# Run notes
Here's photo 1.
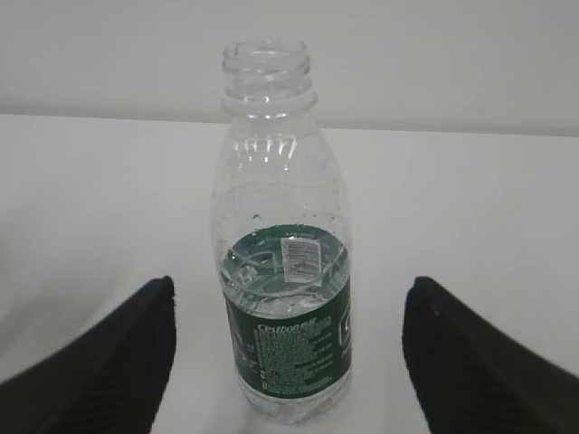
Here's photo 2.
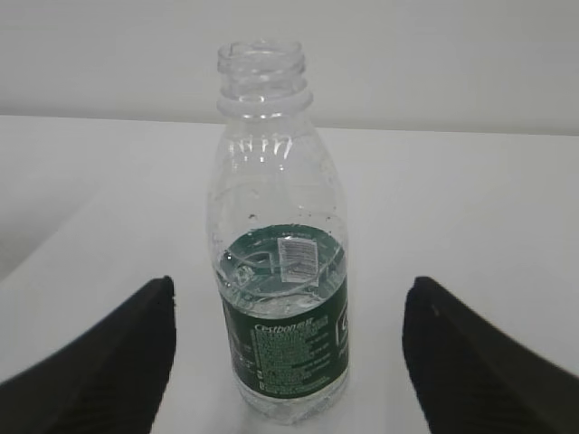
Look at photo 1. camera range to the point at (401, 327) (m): 0.266
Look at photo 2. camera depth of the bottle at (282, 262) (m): 0.178
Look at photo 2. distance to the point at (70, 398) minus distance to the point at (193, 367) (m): -0.186
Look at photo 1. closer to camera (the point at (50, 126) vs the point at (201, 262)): point at (201, 262)
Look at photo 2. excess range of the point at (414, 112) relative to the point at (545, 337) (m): 0.222
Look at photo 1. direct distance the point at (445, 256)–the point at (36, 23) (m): 0.494
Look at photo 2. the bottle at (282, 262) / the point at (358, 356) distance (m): 0.105
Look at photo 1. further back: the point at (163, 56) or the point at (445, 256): point at (163, 56)
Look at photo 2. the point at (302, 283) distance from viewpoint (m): 0.179
